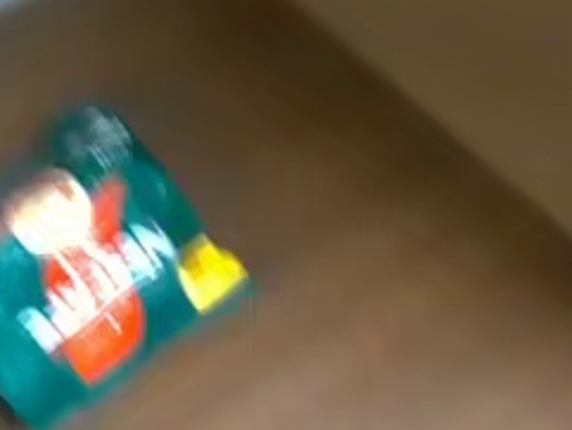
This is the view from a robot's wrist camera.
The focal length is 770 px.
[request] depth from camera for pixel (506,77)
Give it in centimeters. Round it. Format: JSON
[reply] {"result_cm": 66}
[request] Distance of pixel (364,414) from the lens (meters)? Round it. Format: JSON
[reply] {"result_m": 0.56}
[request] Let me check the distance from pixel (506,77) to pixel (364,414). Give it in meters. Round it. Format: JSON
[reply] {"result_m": 0.30}
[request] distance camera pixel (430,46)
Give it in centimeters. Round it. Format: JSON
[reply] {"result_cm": 71}
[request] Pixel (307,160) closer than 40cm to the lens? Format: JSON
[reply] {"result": false}
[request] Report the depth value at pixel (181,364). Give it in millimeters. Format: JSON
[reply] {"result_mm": 565}
